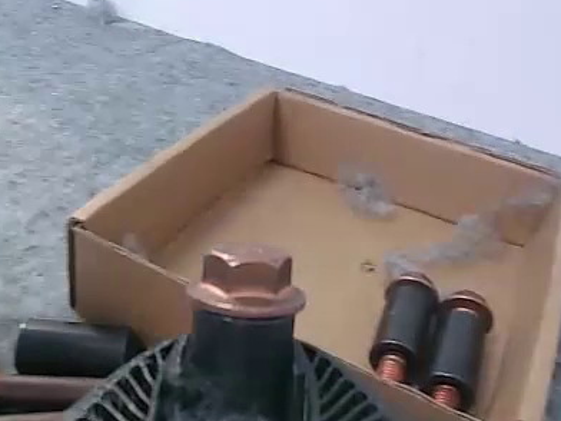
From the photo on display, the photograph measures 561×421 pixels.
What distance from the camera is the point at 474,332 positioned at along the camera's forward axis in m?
0.239

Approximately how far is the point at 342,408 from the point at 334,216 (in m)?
0.228

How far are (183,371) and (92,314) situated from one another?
0.467 feet

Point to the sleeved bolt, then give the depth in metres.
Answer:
(244, 340), 0.110 metres

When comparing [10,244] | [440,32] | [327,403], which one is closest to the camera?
[327,403]

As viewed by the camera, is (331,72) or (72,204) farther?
(331,72)

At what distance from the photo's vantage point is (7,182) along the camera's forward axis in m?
0.307

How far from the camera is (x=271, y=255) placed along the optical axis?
0.378ft

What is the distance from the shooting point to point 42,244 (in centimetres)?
27.4

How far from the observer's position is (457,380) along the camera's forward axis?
0.221 metres

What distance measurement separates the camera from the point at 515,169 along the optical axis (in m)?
0.304

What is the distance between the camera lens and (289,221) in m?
0.319

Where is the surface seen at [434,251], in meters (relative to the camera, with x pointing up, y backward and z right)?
(-0.019, -0.310, 0.073)

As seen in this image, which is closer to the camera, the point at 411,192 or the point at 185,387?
the point at 185,387

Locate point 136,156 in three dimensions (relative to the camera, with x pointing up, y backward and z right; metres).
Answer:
(0.029, -0.345, -0.077)

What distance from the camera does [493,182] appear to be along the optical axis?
31.2cm

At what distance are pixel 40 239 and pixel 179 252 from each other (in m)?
0.060

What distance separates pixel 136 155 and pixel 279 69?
0.176 metres
